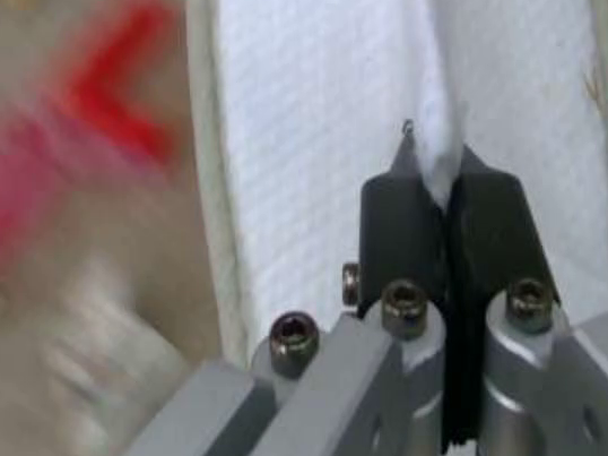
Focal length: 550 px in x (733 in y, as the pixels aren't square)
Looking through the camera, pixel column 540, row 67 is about 157 millimeters away.
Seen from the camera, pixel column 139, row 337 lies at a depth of 311 millimeters.
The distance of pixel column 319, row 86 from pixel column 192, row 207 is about 216 millimeters.
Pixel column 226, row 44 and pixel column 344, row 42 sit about 38 millimeters from each other.
